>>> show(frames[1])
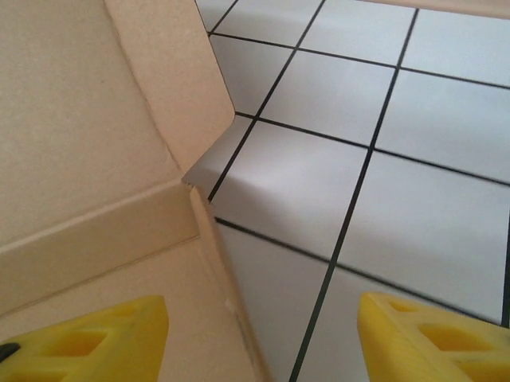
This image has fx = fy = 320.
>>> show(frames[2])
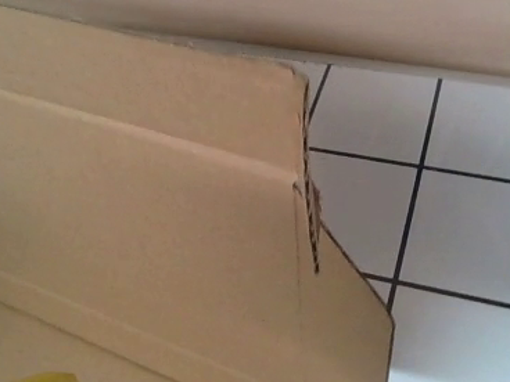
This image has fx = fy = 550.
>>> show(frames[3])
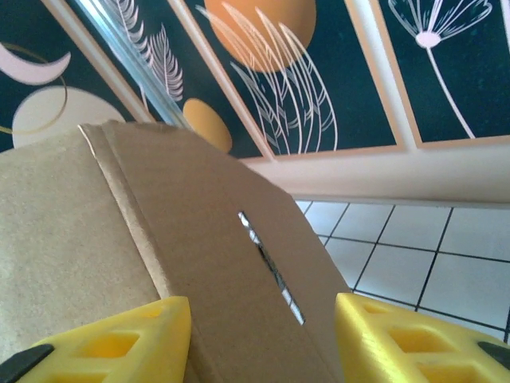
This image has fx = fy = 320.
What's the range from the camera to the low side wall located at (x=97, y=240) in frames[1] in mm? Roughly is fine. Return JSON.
{"answer_mm": 195}
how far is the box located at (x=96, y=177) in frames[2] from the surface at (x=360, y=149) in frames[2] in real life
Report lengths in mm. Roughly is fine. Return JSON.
{"answer_mm": 260}
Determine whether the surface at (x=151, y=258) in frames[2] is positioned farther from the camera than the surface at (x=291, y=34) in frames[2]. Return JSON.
{"answer": false}
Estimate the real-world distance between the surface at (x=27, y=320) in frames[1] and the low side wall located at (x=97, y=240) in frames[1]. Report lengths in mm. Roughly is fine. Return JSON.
{"answer_mm": 75}
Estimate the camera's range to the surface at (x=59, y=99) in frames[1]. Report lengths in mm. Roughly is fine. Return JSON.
{"answer_mm": 167}
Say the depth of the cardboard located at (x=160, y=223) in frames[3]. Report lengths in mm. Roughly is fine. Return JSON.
{"answer_mm": 116}
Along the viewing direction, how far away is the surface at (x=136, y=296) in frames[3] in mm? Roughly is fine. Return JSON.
{"answer_mm": 104}
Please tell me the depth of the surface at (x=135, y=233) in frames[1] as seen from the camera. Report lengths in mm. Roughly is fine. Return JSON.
{"answer_mm": 202}
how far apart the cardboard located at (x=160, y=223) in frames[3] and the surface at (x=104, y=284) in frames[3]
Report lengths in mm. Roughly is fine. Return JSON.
{"answer_mm": 27}
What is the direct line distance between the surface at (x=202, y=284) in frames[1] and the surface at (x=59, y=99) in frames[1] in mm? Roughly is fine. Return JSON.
{"answer_mm": 137}
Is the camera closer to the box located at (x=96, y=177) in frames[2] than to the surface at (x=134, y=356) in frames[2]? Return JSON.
{"answer": true}
